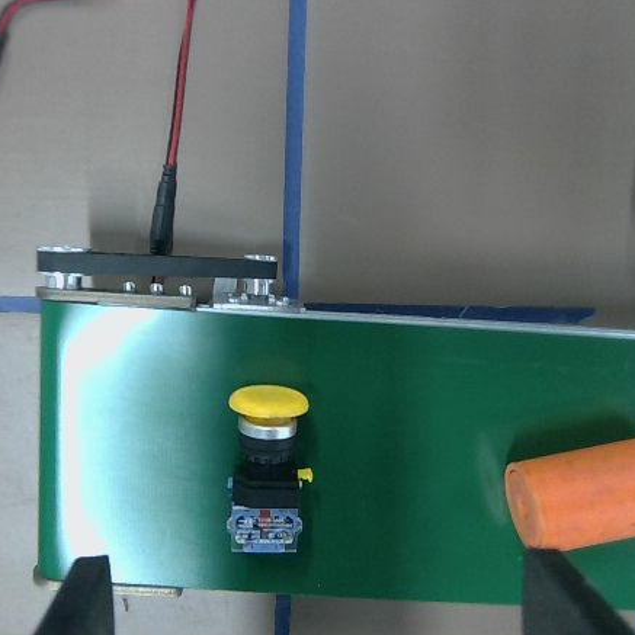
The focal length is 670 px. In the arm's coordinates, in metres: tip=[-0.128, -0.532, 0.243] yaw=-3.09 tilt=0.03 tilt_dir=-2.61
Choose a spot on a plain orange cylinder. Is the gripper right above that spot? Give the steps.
Plain orange cylinder: pixel (619, 490)
Where the gripper would land: (279, 404)
Error right in the picture ≈ 0.165 m
Error up in the picture ≈ -0.043 m
Picture right, in the arm's axes = (cos(yaw), sin(yaw)) = (cos(-3.09), sin(-3.09)) = (-0.999, -0.052)
Picture up, in the arm's axes = (-sin(yaw), cos(yaw)) = (0.052, -0.999)
Move = error right · picture right + error up · picture up = 0.165 · (-0.999, -0.052) + (-0.043) · (0.052, -0.999) = (-0.167, 0.034) m
Target = tip + move = (-0.128, -0.532) + (-0.167, 0.034) = (-0.295, -0.498) m
Length of the move = √((-0.167)² + 0.034²) = 0.170 m
Lined up (within 0.02 m)? 0.170 ≥ 0.02, so no
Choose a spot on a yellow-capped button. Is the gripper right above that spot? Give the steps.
Yellow-capped button: pixel (253, 401)
Where the gripper would land: (279, 404)
Error right in the picture ≈ -0.013 m
Error up in the picture ≈ 0.002 m
Picture right, in the arm's axes = (cos(yaw), sin(yaw)) = (cos(-3.09), sin(-3.09)) = (-0.999, -0.052)
Picture up, in the arm's axes = (-sin(yaw), cos(yaw)) = (0.052, -0.999)
Move = error right · picture right + error up · picture up = -0.013 · (-0.999, -0.052) + 0.002 · (0.052, -0.999) = (0.013, -0.001) m
Target = tip + move = (-0.128, -0.532) + (0.013, -0.001) = (-0.115, -0.533) m
Length of the move = √(0.013² + (-0.001)²) = 0.013 m
Lined up (within 0.02 m)? 0.013 < 0.02, so yes
